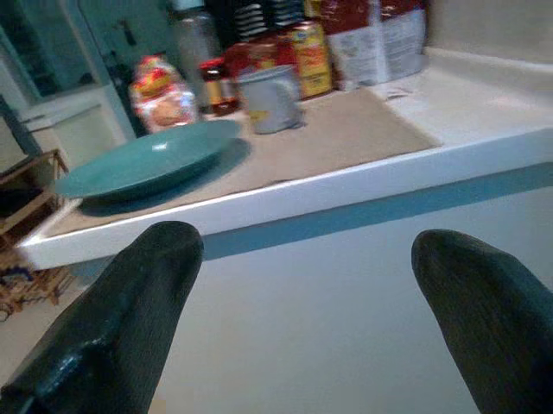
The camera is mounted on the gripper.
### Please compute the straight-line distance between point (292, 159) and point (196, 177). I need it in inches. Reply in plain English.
As the crow flies, point (292, 159) to point (196, 177) is 4.4 in.

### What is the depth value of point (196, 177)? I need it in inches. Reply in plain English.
Point (196, 177) sits 15.8 in from the camera.

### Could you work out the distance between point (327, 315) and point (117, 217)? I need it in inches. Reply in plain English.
The straight-line distance between point (327, 315) and point (117, 217) is 9.6 in.

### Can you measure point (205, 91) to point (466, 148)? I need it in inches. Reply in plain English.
Going straight from point (205, 91) to point (466, 148) covers 19.7 in.

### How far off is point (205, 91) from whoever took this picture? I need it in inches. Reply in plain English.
Point (205, 91) lies at roughly 26.3 in from the camera.

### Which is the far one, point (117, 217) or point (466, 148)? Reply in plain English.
From the camera's viewpoint, the farther of point (117, 217) and point (466, 148) is point (117, 217).

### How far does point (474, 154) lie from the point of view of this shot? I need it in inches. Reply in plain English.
In camera coordinates, point (474, 154) has a depth of 12.2 in.

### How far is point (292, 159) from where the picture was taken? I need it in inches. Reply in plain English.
From the viewpoint of this photo, point (292, 159) is 15.4 in away.

